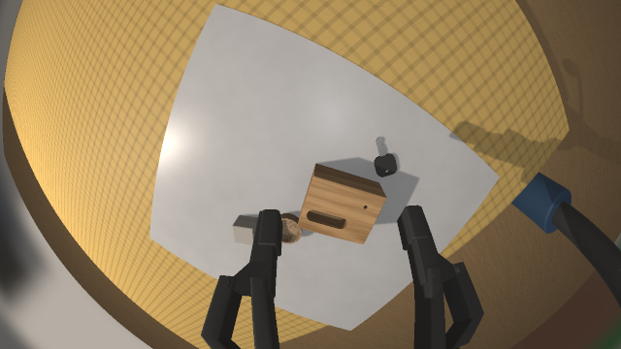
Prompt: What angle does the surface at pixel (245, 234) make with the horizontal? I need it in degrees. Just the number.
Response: 0

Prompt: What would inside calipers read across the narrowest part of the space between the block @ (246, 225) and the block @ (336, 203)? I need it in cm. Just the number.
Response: 6

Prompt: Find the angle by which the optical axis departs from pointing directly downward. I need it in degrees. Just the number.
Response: 22

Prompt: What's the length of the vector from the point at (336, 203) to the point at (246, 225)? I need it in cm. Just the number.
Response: 11

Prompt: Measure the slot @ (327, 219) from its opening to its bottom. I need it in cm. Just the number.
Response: 2

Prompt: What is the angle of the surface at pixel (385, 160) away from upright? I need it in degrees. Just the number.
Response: 89

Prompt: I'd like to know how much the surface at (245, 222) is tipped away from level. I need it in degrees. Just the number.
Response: 89

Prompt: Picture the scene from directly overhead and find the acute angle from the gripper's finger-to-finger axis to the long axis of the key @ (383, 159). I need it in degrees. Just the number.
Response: 72

